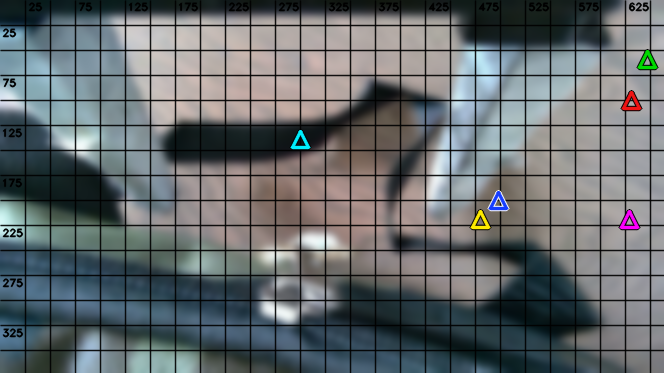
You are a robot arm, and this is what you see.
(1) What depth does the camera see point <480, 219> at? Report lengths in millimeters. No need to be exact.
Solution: Measured from the camera, point <480, 219> is 249 mm away.
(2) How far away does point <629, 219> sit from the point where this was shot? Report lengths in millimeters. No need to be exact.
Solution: Point <629, 219> has a depth from the camera of 276 mm.
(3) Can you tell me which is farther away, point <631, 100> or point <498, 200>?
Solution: Seen from the camera, of point <631, 100> and point <498, 200> the further one is point <631, 100>.
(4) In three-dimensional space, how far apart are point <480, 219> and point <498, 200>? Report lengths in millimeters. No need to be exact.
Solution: From point <480, 219> to point <498, 200> it is 23 mm.
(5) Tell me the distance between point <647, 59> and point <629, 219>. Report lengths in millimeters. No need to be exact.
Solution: Measured point to point, point <647, 59> and point <629, 219> are 174 mm apart.
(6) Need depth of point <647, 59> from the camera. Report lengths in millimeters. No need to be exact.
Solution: The camera sees point <647, 59> at a depth of 329 mm.
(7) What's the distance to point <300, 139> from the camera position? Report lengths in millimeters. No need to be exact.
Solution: The camera is separated from point <300, 139> by 232 mm.
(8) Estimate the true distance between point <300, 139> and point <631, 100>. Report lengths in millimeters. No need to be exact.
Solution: The distance separating point <300, 139> and point <631, 100> is roughly 315 mm.
